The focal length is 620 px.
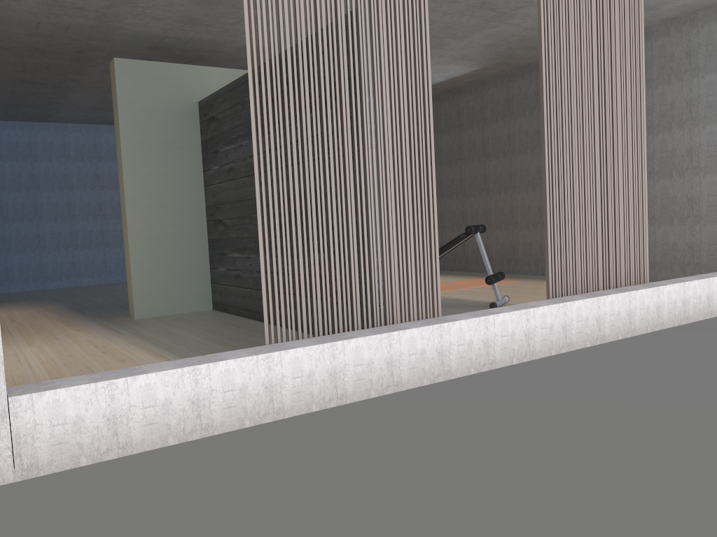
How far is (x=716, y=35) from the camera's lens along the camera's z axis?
614 centimetres

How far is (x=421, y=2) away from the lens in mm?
3430

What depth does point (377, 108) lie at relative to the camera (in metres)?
3.29

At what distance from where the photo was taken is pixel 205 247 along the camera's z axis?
6437 mm

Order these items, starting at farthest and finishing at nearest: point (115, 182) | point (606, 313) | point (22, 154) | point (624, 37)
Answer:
point (115, 182), point (22, 154), point (624, 37), point (606, 313)

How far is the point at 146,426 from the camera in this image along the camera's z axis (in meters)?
2.49

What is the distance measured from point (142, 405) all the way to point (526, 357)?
87.0 inches

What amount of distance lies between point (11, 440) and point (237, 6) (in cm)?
430

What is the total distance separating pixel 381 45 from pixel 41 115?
8.27 meters

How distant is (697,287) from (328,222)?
10.2 feet

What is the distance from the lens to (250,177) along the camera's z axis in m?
5.40

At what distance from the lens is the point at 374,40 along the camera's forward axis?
3266mm

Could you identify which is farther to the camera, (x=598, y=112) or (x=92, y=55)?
(x=92, y=55)

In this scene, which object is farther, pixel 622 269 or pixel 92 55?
pixel 92 55

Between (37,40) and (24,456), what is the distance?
5.15 m

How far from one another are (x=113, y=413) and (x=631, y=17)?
429cm

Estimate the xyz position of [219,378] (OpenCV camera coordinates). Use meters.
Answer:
(-0.59, 0.47, 2.65)

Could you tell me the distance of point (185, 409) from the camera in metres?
2.57

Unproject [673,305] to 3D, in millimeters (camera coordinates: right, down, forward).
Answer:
(2275, 271, 4488)

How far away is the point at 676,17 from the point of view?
6414 mm

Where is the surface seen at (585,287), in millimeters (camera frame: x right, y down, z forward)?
(1563, 128, 4272)

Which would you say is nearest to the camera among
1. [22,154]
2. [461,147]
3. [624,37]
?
[624,37]

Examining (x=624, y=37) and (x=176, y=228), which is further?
(x=176, y=228)
